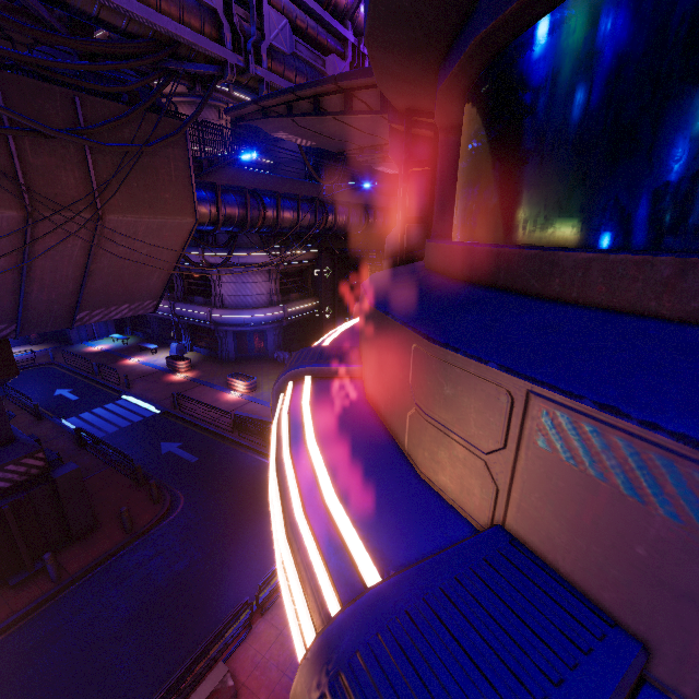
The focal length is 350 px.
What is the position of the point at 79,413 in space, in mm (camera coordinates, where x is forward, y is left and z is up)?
(21594, 16701, -3948)

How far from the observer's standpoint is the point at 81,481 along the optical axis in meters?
12.3

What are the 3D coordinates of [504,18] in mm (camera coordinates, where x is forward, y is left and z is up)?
(1637, -724, 1552)

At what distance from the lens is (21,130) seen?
227 inches

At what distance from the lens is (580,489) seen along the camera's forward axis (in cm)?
96

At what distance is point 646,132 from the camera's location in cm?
129

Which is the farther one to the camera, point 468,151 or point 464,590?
point 468,151

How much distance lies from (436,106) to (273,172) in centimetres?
3715

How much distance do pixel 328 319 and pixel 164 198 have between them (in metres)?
24.6

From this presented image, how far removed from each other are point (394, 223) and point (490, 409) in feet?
91.8

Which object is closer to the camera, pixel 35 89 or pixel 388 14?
pixel 388 14

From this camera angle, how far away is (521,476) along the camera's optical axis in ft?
3.70

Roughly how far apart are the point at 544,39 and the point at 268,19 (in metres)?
9.63

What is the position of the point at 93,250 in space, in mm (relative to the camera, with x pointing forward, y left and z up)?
(9641, 7065, 2726)

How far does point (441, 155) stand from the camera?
3.48 meters

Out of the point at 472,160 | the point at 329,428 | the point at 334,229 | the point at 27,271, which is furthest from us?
the point at 334,229

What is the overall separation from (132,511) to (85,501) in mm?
1801

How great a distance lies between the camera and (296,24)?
31.5ft

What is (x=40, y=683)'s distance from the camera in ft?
28.6

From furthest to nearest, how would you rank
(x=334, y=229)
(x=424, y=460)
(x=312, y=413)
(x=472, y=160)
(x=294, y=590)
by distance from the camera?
(x=334, y=229)
(x=472, y=160)
(x=312, y=413)
(x=424, y=460)
(x=294, y=590)

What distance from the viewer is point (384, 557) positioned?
1222mm

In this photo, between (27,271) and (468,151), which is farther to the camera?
(27,271)

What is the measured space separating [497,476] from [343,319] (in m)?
36.5
